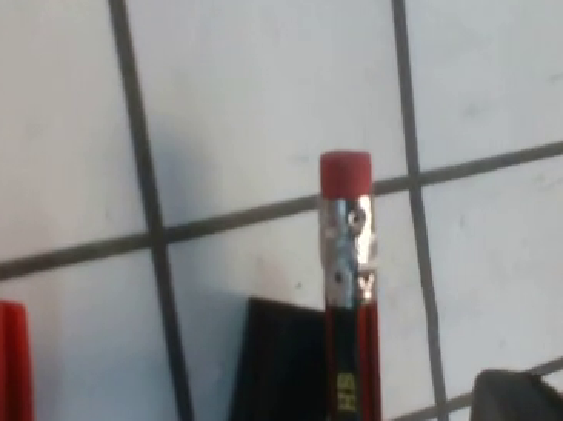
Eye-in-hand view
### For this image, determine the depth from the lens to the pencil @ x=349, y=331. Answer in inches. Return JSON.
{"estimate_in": 4.9}

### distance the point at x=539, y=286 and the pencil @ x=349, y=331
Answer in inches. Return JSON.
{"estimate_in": 3.2}

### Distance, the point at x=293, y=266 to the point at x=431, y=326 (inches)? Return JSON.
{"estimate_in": 1.4}

